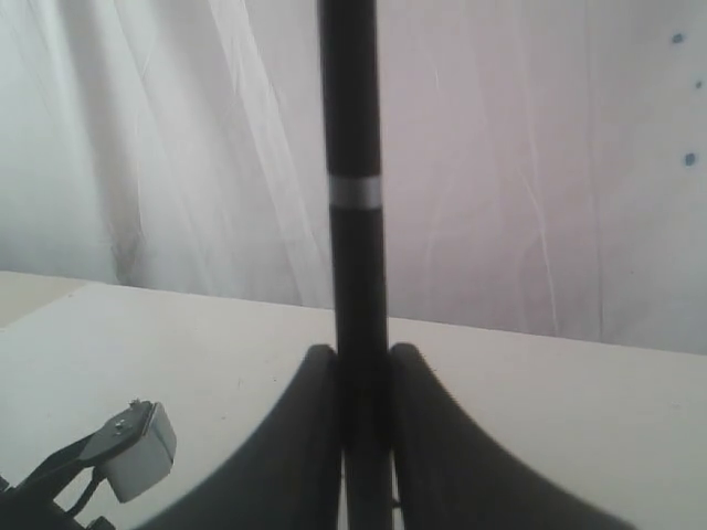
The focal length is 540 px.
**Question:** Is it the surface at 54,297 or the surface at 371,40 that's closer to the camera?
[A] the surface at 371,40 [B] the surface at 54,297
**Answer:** [A]

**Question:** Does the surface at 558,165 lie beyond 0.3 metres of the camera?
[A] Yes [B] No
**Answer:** [A]

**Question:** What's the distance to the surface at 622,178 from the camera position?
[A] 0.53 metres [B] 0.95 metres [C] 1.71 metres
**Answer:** [A]

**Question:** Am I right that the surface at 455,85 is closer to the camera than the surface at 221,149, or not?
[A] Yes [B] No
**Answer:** [A]

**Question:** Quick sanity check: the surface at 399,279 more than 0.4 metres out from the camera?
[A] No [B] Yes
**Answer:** [B]

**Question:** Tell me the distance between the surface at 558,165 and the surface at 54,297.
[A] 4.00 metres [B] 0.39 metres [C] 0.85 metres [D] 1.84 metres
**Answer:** [C]

